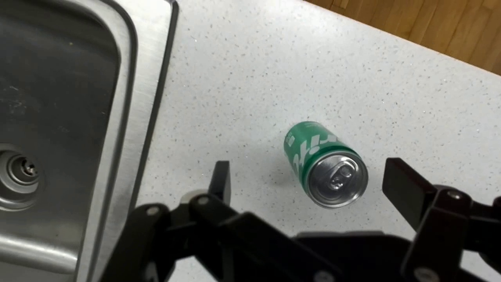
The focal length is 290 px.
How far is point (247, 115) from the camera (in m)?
0.33
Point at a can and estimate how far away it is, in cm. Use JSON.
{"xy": [329, 167], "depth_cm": 24.3}
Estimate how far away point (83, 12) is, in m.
0.30
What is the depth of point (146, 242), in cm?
9.2
